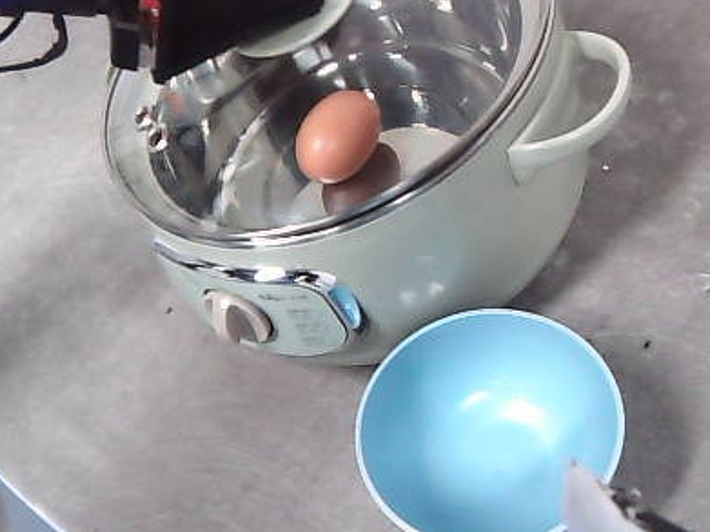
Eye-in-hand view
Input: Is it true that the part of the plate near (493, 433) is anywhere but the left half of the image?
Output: yes
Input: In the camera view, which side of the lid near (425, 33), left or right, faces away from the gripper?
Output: right
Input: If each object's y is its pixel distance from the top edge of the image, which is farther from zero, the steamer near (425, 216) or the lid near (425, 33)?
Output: the steamer
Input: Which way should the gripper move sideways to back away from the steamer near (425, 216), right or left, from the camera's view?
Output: left
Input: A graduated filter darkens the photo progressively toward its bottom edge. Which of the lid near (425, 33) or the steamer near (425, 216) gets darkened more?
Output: the steamer
